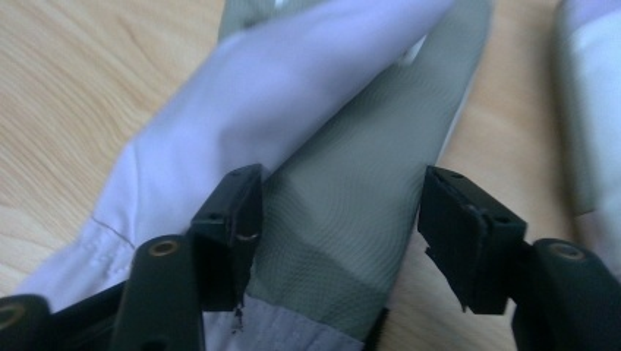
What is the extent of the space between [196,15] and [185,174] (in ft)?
0.370

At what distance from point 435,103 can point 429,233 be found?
0.045 m

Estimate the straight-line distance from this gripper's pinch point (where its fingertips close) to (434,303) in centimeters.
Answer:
5.6

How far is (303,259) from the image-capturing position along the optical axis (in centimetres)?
8.9

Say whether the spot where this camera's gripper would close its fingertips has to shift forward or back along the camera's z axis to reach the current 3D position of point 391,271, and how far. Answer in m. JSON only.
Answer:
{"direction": "back", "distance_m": 0.021}

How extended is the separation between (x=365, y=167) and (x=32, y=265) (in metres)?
0.133

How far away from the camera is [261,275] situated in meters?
0.089

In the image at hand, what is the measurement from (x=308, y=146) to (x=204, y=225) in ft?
0.157

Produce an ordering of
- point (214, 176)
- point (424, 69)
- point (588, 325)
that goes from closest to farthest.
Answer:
point (588, 325)
point (214, 176)
point (424, 69)

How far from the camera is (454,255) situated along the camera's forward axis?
2.99 inches

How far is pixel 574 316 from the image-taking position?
0.048 metres

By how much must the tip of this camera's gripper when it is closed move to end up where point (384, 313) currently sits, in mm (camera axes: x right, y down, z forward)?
(18, 44, 3)

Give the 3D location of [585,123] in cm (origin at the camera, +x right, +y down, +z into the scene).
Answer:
(10.0, -1.9, 11.5)

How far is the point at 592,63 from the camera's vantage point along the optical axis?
11.9 cm

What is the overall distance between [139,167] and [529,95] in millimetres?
166

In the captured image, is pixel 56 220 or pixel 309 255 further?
pixel 56 220

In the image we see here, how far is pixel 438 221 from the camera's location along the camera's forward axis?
8.5 cm

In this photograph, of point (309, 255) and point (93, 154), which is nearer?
point (309, 255)

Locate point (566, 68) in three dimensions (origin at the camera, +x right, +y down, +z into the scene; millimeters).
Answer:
(102, -43, 126)

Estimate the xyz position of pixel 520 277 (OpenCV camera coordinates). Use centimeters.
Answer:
(4.3, 2.1, 6.5)

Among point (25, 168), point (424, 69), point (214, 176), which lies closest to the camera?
point (214, 176)

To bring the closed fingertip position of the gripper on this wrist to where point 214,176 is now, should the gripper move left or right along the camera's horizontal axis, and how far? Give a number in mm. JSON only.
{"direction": "left", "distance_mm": 35}

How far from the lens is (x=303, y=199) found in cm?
9.5

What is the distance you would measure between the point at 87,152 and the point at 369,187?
0.124 metres

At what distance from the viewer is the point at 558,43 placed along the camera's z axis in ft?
0.431

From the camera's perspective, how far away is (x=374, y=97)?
0.344ft
